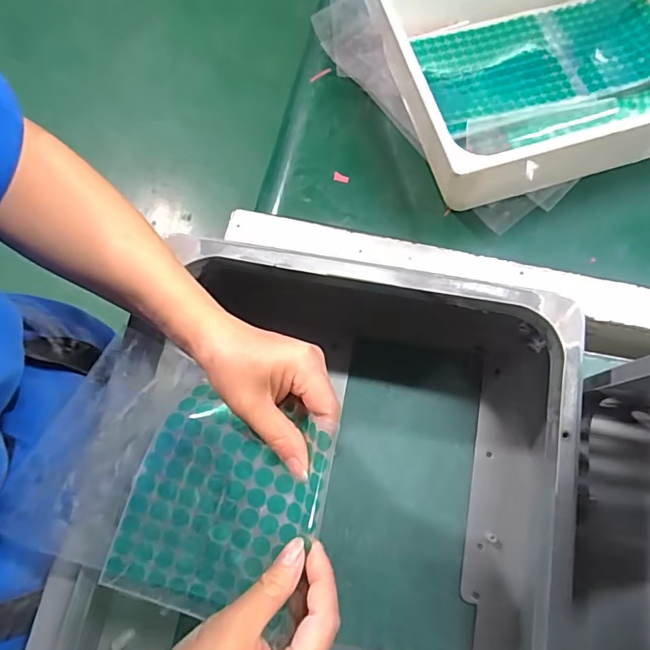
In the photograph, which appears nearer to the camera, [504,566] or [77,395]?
[77,395]

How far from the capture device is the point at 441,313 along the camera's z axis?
460mm

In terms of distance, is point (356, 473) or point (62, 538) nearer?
point (62, 538)

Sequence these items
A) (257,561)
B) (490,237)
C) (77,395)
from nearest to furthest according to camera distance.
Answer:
(257,561) → (77,395) → (490,237)

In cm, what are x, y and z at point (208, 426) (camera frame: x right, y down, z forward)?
(-6.9, 6.2, 30.9)

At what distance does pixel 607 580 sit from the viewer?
401 mm

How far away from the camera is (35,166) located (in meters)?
0.30

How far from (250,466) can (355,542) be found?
7.51 inches

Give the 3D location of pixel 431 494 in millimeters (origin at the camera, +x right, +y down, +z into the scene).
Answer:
(101, 156, 444)

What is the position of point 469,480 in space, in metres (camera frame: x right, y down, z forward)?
(0.136, 0.144, 0.441)

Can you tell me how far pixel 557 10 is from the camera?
550 millimetres

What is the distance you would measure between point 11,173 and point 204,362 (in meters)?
0.16

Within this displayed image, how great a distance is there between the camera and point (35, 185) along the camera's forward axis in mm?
300

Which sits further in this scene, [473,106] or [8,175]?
[473,106]

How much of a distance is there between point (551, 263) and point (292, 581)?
0.38 metres

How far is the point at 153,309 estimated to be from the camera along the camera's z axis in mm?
313

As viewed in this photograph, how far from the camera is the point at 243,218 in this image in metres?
0.51

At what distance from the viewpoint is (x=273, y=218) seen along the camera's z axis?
51.3 centimetres

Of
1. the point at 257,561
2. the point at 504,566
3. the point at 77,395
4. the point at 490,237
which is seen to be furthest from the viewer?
the point at 490,237

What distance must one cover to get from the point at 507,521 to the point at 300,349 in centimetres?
27.6

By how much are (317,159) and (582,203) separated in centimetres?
29.7

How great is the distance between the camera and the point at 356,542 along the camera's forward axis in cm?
44.1

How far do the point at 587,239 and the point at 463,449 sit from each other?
263 millimetres
